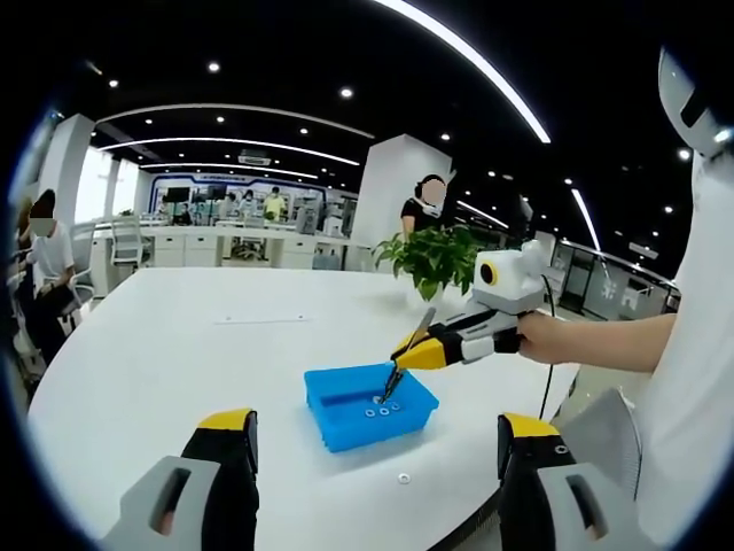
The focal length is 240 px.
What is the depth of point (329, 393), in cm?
35.2
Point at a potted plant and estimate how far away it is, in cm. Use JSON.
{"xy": [434, 255], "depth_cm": 76.0}
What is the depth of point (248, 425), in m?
0.081
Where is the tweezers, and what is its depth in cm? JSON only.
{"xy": [393, 380], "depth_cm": 24.5}
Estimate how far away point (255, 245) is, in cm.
415.5
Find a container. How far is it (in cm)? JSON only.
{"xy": [338, 432], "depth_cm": 24.3}
